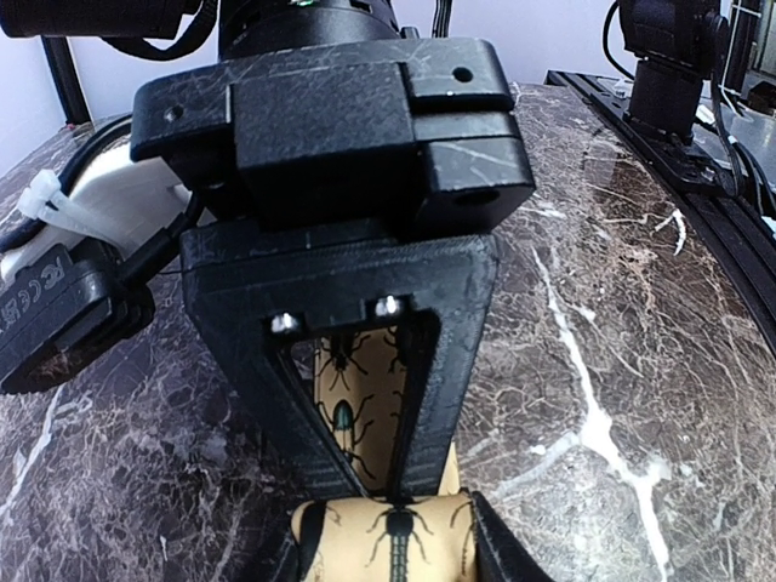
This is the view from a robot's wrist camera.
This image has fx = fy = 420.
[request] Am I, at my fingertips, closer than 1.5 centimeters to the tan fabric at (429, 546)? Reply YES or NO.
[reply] NO
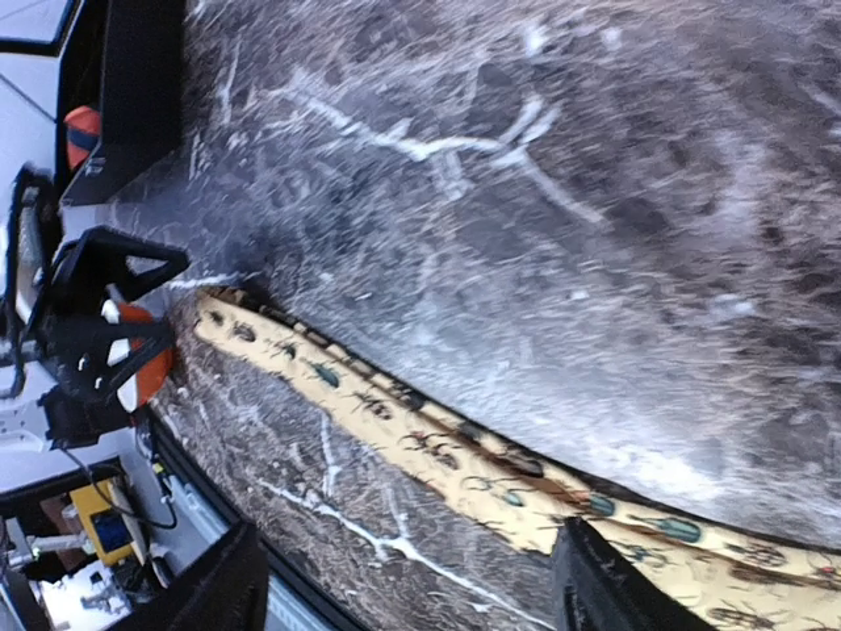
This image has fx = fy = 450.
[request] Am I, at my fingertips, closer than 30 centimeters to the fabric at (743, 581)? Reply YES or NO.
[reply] YES
